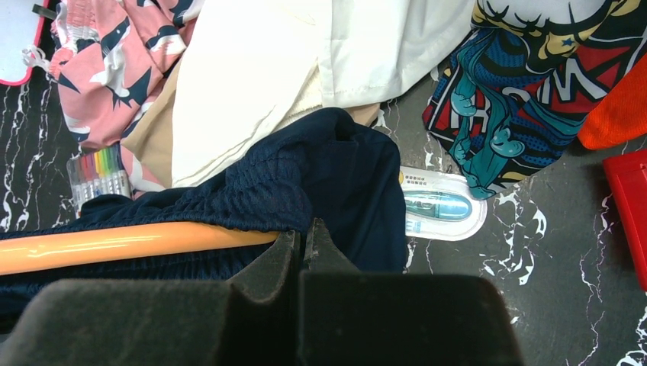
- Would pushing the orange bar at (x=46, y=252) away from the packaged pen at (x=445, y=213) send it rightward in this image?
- No.
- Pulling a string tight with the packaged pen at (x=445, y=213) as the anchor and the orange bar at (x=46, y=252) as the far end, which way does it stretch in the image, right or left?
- Left.
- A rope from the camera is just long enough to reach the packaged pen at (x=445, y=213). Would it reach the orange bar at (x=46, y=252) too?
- Yes.
